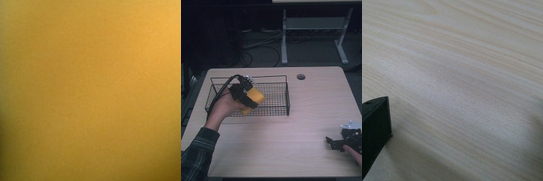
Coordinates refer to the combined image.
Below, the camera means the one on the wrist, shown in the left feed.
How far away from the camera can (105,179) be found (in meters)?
0.07

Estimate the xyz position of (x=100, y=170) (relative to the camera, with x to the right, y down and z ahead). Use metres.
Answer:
(0.003, 0.021, 0.071)

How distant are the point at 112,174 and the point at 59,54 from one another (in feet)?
0.11

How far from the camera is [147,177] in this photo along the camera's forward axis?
72mm

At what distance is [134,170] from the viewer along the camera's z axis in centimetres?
7.2

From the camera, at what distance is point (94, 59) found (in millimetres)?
72

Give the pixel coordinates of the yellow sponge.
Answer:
[102, 109]

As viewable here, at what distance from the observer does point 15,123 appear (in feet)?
0.24

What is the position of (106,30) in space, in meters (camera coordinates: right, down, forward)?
(0.004, -0.016, 0.072)

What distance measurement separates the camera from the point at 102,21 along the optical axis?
7.2 centimetres

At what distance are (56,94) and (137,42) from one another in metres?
0.03

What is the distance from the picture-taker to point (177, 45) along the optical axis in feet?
0.24

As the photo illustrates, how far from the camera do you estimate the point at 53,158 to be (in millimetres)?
71

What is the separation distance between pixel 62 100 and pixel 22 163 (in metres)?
0.02
